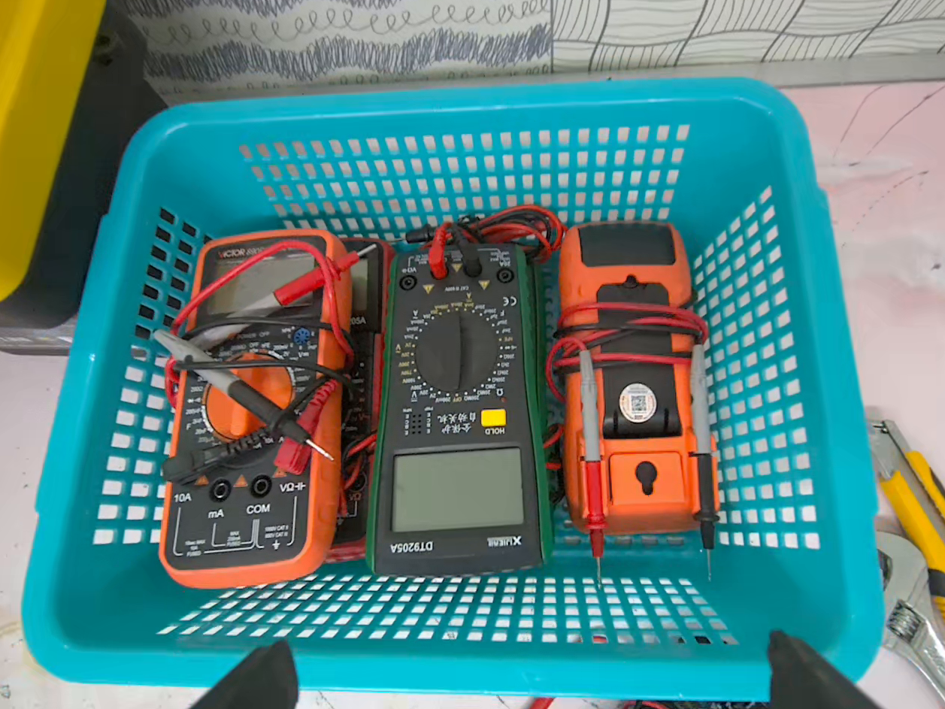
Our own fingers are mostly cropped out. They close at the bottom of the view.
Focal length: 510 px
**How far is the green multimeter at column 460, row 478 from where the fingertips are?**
Roughly 15.3 centimeters.

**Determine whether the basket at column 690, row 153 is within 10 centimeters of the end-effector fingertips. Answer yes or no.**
No.

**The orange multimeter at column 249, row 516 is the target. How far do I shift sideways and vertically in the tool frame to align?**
Left by 12.6 centimeters, down by 6.5 centimeters.

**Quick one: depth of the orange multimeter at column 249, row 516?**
Roughly 23.1 centimeters.

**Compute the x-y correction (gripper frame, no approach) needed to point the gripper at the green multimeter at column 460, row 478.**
Left by 3.1 centimeters, down by 5.9 centimeters.

